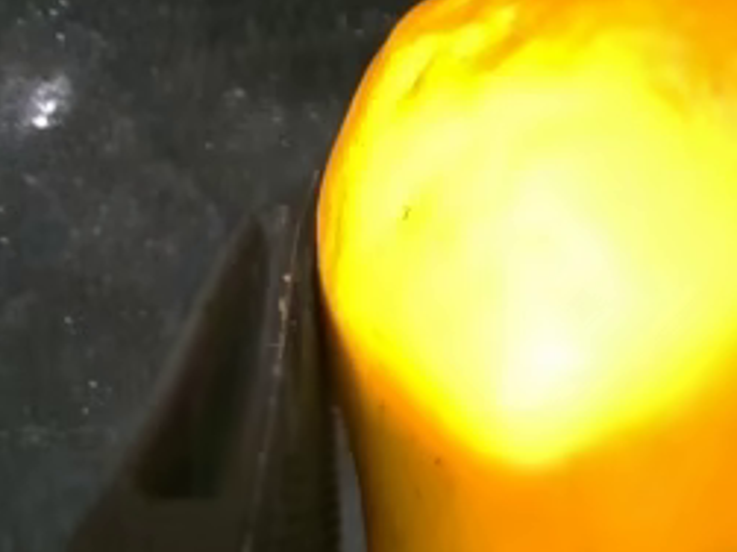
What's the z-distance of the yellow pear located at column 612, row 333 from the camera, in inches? 3.1 in
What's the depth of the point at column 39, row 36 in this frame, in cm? 13.0 cm
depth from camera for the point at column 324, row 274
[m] 0.104 m
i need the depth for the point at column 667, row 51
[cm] 8.5 cm
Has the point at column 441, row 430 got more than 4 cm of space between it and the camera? Yes
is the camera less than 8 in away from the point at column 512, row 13 Yes
